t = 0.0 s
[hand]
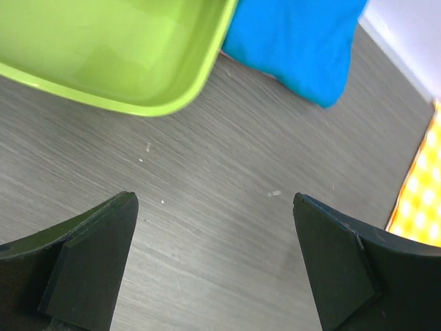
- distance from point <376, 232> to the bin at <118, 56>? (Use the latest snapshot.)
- Estimated: 30.9 cm.
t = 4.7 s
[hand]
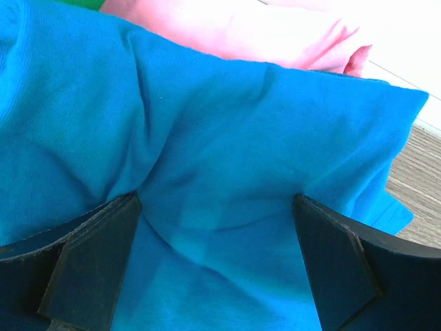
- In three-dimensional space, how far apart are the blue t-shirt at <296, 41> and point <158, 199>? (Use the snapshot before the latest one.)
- It's about 25.0 cm.
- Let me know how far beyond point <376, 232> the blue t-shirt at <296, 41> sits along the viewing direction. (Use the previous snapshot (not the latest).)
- Close to 23.2 cm.
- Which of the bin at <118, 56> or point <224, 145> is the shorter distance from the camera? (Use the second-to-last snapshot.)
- The bin at <118, 56> is nearer.
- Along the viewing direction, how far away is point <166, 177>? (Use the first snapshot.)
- 32.7 cm, roughly.
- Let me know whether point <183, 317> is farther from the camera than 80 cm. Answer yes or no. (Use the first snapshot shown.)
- No
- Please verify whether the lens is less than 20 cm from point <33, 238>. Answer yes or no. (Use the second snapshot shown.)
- Yes
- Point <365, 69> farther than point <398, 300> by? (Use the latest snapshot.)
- About 12.6 cm further away.
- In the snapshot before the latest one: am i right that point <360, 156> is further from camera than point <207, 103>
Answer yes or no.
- Yes
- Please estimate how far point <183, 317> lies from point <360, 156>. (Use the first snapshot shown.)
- Roughly 36.8 cm.
